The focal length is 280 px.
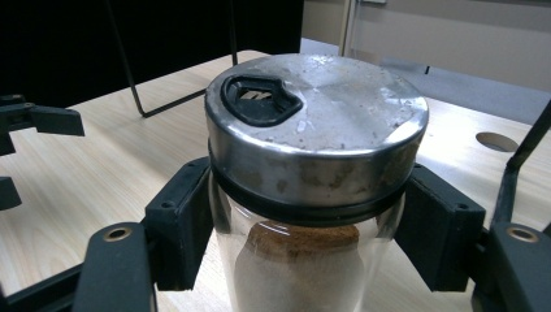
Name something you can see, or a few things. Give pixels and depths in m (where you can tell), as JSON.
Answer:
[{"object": "spice jar", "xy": [315, 195], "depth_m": 0.050}, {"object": "metal lid", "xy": [319, 109], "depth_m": 0.054}, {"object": "glass shaker jar", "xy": [306, 260]}, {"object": "bench", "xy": [98, 148], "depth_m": 0.364}]

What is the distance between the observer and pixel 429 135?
1.294ft

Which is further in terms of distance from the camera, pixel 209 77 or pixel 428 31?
pixel 428 31

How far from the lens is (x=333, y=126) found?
50 millimetres

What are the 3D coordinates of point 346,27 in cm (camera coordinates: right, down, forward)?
(42.3, -76.2, 167.4)

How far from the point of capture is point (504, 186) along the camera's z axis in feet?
1.00

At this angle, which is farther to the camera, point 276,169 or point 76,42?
point 76,42

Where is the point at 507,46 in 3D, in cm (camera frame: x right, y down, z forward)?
(102.6, -48.6, 123.9)

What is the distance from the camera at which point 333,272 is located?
2.52 inches

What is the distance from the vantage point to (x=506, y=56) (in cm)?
125.7

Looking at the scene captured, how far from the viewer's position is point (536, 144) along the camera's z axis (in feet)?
1.00

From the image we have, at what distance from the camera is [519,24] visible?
118.6cm

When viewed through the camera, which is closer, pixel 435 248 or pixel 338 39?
pixel 435 248

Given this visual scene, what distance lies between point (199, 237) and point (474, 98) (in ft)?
7.67

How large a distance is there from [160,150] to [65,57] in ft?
3.10

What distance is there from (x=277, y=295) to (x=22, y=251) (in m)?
0.28

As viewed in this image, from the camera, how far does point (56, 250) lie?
24.4 cm

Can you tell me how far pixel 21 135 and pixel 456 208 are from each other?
0.51 metres
